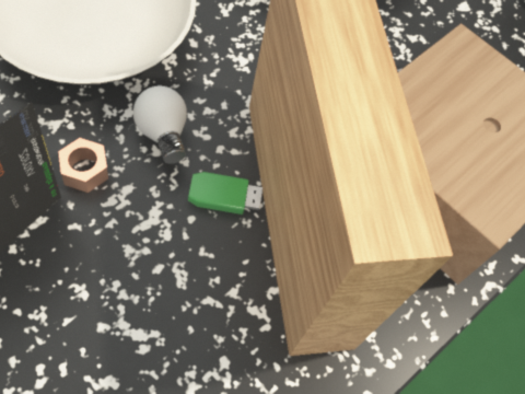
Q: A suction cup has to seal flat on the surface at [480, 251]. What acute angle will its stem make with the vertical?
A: 90 degrees
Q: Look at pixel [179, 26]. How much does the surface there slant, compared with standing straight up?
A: 40 degrees
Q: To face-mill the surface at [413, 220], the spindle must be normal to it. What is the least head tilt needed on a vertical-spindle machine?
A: 0 degrees
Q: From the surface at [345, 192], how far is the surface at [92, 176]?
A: 17.4 cm
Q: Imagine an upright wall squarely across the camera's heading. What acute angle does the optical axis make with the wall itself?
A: 29 degrees
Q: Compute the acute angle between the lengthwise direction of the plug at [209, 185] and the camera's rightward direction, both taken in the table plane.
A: 7 degrees
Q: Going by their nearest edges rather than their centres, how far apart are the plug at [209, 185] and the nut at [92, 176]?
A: 4.9 cm
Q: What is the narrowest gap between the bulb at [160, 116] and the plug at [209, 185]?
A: 1.1 cm
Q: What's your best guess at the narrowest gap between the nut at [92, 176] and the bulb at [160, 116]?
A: 2.4 cm
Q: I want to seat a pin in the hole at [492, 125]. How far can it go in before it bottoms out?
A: 0.3 cm
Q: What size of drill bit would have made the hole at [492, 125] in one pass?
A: 1.0 cm
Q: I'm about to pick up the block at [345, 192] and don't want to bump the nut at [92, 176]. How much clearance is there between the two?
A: 9.1 cm
